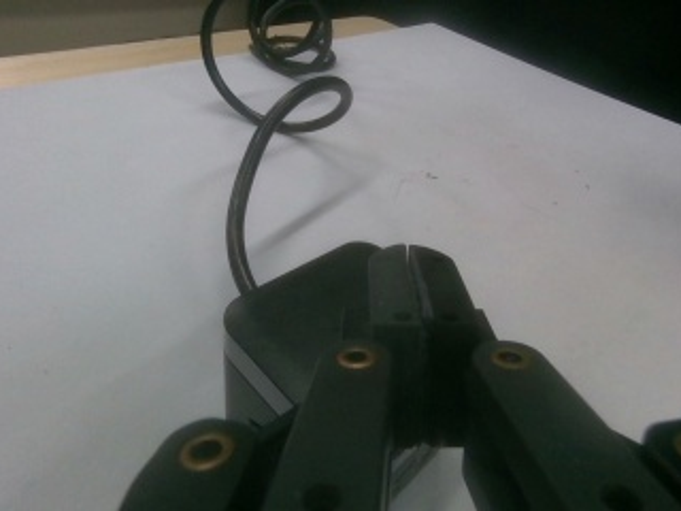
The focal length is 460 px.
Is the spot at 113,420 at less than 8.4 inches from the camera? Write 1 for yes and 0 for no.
1
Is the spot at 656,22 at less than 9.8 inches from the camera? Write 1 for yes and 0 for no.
0
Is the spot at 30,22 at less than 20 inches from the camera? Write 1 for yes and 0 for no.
0
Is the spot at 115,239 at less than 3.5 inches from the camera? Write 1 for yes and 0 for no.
0
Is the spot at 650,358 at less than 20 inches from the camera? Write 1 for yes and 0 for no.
1
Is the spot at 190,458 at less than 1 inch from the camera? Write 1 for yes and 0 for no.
0
